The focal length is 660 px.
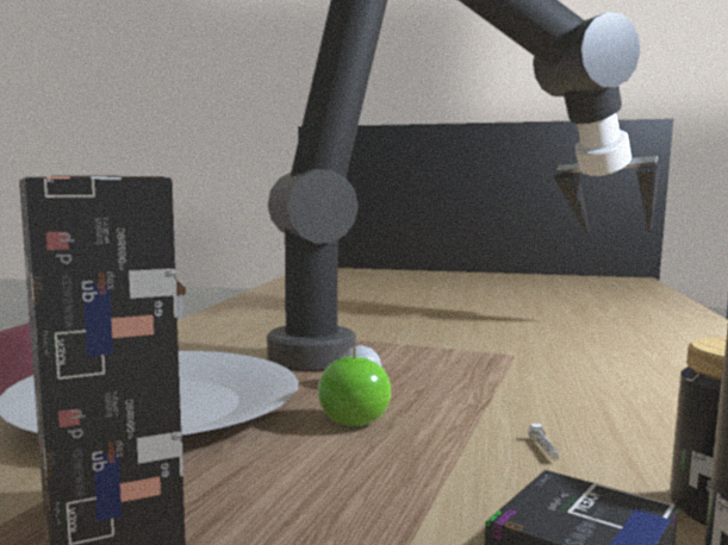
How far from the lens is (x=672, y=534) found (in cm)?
36.9

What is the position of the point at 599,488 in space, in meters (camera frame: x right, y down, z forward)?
(0.138, 0.128, 0.394)

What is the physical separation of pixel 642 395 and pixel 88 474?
555 mm

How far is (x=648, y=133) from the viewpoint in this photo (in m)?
1.519

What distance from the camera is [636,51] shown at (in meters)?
0.780

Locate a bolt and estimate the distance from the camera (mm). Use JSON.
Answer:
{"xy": [542, 442], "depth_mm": 522}

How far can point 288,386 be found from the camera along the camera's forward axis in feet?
2.021

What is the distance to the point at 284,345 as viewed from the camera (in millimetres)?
735

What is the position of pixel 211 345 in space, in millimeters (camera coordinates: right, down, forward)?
(-199, 96, 852)

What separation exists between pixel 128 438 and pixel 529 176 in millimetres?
1399

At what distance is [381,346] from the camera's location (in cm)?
85.7

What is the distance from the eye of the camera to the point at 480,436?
0.555 metres

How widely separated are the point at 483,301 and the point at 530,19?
0.562m

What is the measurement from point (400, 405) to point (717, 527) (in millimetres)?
369

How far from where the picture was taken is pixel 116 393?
0.297 m
